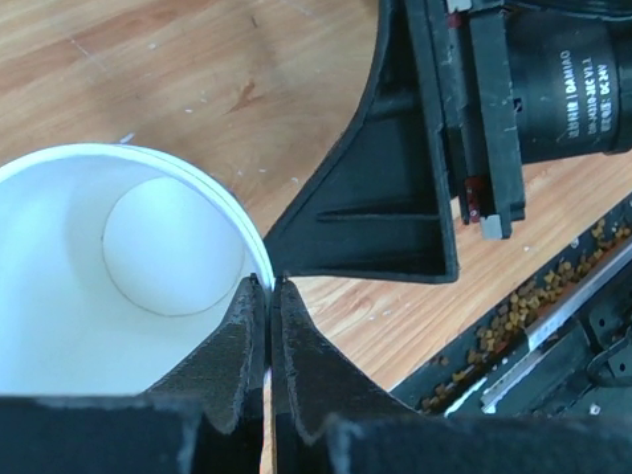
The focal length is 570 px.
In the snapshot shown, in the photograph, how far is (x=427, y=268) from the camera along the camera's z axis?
8.03 inches

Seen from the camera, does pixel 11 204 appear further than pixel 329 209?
No

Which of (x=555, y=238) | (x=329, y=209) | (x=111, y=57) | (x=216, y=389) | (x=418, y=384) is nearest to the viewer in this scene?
(x=216, y=389)

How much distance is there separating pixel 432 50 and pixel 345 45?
20.7 cm

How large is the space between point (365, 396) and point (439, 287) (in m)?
0.32

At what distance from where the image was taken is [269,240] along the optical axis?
22.4 cm

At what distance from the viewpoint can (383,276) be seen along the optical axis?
0.689 feet

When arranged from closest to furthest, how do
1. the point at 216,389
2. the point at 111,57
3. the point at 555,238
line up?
1. the point at 216,389
2. the point at 111,57
3. the point at 555,238

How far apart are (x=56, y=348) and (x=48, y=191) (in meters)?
0.05

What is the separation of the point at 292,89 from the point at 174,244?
0.627ft

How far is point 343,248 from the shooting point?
21.8 centimetres

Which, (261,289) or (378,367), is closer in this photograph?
(261,289)

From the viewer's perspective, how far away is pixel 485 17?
17.7 centimetres

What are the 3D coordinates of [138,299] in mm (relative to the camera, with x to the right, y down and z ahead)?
(-59, 21, 188)

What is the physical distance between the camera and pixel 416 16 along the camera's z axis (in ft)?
0.55

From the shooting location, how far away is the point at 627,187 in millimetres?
480

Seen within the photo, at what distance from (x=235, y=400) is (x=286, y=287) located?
0.196 feet

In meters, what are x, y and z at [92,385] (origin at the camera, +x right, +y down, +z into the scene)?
(-0.067, 0.045, 0.167)

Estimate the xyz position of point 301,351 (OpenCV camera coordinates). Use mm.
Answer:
(-3, 19, 96)

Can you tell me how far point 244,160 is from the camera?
13.05 inches

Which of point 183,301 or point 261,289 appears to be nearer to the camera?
point 261,289

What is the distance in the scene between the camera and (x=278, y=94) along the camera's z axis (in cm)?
34.3

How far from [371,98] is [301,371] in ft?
0.38
